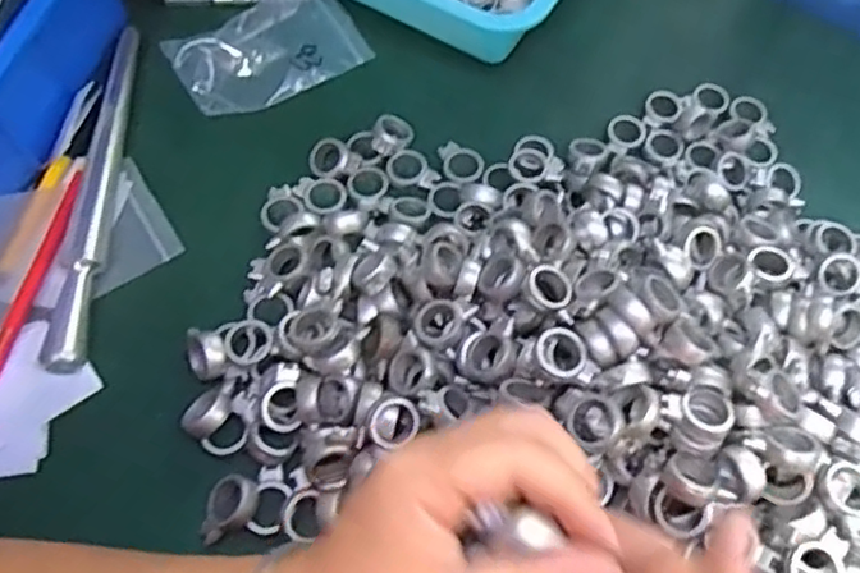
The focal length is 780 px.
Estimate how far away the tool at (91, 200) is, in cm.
48.2
